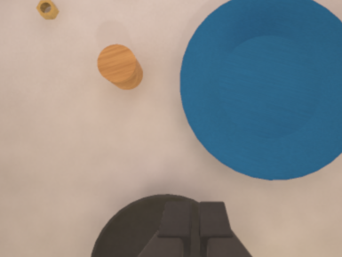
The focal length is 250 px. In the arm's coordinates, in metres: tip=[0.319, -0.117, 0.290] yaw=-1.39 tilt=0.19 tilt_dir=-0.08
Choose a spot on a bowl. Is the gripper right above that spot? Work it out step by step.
Bowl: pixel (134, 237)
Where the gripper would land: (187, 160)
Offset right in the picture ≈ -0.061 m
Offset up in the picture ≈ -0.088 m
Picture right, in the arm's axes = (cos(yaw), sin(yaw)) = (cos(-1.39), sin(-1.39)) = (0.180, -0.984)
Picture up, in the arm's axes = (-sin(yaw), cos(yaw)) = (0.984, 0.180)
Move = offset right * picture right + offset up * picture up = -0.061 * (0.180, -0.984) + (-0.088) * (0.984, 0.180) = (-0.098, 0.044) m
Goal = tip + move = (0.319, -0.117) + (-0.098, 0.044) = (0.221, -0.073) m
Length of the move = sqrt((-0.098)^2 + 0.044^2) = 0.107 m
Lined up (within 0.02 m)? 0.107 >= 0.02, so no
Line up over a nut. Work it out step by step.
Nut: pixel (44, 6)
Where the gripper would land: (187, 160)
Offset right in the picture ≈ -0.174 m
Offset up in the picture ≈ 0.185 m
Picture right, in the arm's axes = (cos(yaw), sin(yaw)) = (cos(-1.39), sin(-1.39)) = (0.180, -0.984)
Picture up, in the arm's axes = (-sin(yaw), cos(yaw)) = (0.984, 0.180)
Move = offset right * picture right + offset up * picture up = -0.174 * (0.180, -0.984) + 0.185 * (0.984, 0.180) = (0.151, 0.205) m
Goal = tip + move = (0.319, -0.117) + (0.151, 0.205) = (0.470, 0.088) m
Length of the move = sqrt(0.151^2 + 0.205^2) = 0.255 m
Lined up before the move (within 0.02 m)? 0.255 >= 0.02, so no
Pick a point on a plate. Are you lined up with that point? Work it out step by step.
Plate: pixel (274, 85)
Where the gripper would land: (187, 160)
Offset right in the picture ≈ 0.107 m
Offset up in the picture ≈ 0.092 m
Picture right, in the arm's axes = (cos(yaw), sin(yaw)) = (cos(-1.39), sin(-1.39)) = (0.180, -0.984)
Picture up, in the arm's axes = (-sin(yaw), cos(yaw)) = (0.984, 0.180)
Move = offset right * picture right + offset up * picture up = 0.107 * (0.180, -0.984) + 0.092 * (0.984, 0.180) = (0.110, -0.089) m
Goal = tip + move = (0.319, -0.117) + (0.110, -0.089) = (0.429, -0.206) m
Length of the move = sqrt(0.110^2 + (-0.089)^2) = 0.141 m
Lined up (within 0.02 m)? 0.141 >= 0.02, so no
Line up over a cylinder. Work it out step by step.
Cylinder: pixel (120, 67)
Where the gripper would land: (187, 160)
Offset right in the picture ≈ -0.070 m
Offset up in the picture ≈ 0.101 m
Picture right, in the arm's axes = (cos(yaw), sin(yaw)) = (cos(-1.39), sin(-1.39)) = (0.180, -0.984)
Picture up, in the arm's axes = (-sin(yaw), cos(yaw)) = (0.984, 0.180)
Move = offset right * picture right + offset up * picture up = -0.070 * (0.180, -0.984) + 0.101 * (0.984, 0.180) = (0.087, 0.087) m
Goal = tip + move = (0.319, -0.117) + (0.087, 0.087) = (0.406, -0.030) m
Length of the move = sqrt(0.087^2 + 0.087^2) = 0.123 m
Lined up before the move (within 0.02 m)? 0.123 >= 0.02, so no
